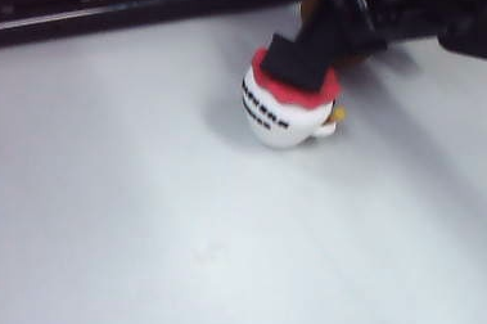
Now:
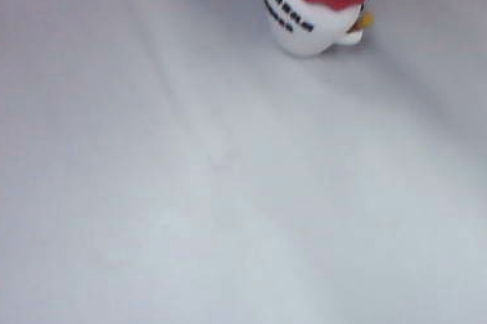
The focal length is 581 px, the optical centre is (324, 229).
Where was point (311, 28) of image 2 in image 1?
[287, 126]
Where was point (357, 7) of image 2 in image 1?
[329, 103]
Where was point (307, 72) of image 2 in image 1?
[286, 163]
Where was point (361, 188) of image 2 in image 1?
[341, 272]
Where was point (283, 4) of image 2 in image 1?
[260, 106]
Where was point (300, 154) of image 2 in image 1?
[281, 243]
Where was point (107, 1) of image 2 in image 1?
[96, 110]
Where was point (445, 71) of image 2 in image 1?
[417, 153]
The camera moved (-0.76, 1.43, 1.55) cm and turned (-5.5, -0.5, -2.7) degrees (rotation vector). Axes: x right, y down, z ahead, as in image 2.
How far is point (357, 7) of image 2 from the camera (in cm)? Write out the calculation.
Match in image 1: (329, 103)
Lens distortion: small
Without the rotation = (329, 103) rotated by (5.5, 0.5, 2.7) degrees = (342, 44)
Disparity in y = 44 - 7 = 37 px
Pixels from centre = 44 - 229 = -185 px
Depth = (focal length * move down - pixels from centre * move ahead) / disparity = (581 * 1.43 - (-185) * 1.55) / 37 = (830.83 - (-286.75)) / 37 = 1117.58 / 37 = 30.2 cm
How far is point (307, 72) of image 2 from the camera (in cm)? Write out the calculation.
Match in image 1: (286, 163)
Lens distortion: small
Without the rotation = (286, 163) rotated by (5.5, 0.5, 2.7) degrees = (295, 104)
Disparity in y = 104 - 72 = 32 px
Pixels from centre = 104 - 229 = -125 px
Depth = (focal length * move down - pixels from centre * move ahead) / disparity = (581 * 1.43 - (-125) * 1.55) / 32 = (830.83 - (-193.75)) / 32 = 1024.58 / 32 = 32.0 cm
